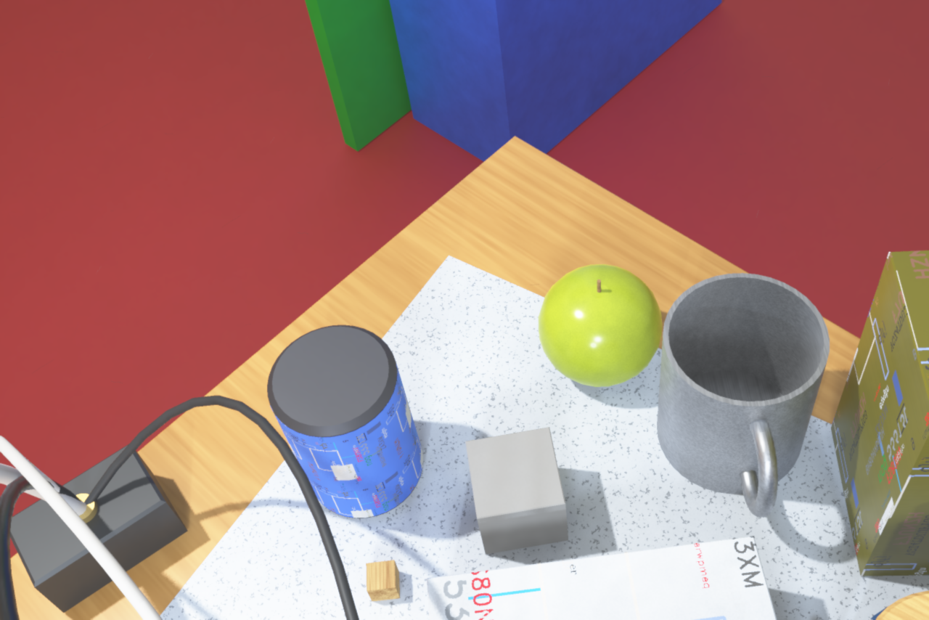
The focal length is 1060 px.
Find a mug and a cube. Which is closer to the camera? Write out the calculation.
Mug: pixel (739, 361), depth: about 67.4 cm
Cube: pixel (517, 491), depth: about 59.9 cm
Comparison: 59.9 < 67.4
Closer: cube
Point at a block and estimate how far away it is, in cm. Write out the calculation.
Position in the image: (382, 580)
Endpoints: (380, 561), (384, 600)
Apparent span = sqrt((384 - 380)^2 + (600 - 561)^2) = 39 px
True span: about 2.3 cm
Distance = focal length * true span / apparent span = 1060 * 2.3 / 39 = 62.5 cm
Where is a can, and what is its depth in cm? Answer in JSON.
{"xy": [347, 419], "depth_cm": 56.9}
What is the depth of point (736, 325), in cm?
64.4
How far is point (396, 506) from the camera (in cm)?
65.3
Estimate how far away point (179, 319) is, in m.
1.673
